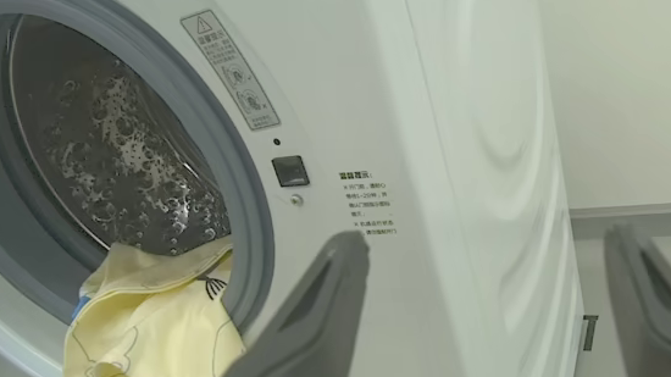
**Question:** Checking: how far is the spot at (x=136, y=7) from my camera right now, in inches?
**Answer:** The distance from the camera to the spot at (x=136, y=7) is 16.8 in.

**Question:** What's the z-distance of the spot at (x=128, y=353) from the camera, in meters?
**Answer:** From the viewpoint of this photo, the spot at (x=128, y=353) is 0.536 m away.

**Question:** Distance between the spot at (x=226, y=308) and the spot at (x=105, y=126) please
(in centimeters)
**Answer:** distance from the spot at (x=226, y=308) to the spot at (x=105, y=126) is roughly 24.6 cm

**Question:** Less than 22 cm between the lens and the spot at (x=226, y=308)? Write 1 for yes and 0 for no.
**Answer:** 0

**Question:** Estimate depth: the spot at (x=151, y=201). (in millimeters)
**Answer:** The distance between the lens and the spot at (x=151, y=201) is 670 mm.

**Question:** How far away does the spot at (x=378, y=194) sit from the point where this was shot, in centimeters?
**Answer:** The z-distance from the camera to the spot at (x=378, y=194) is 38.7 cm.

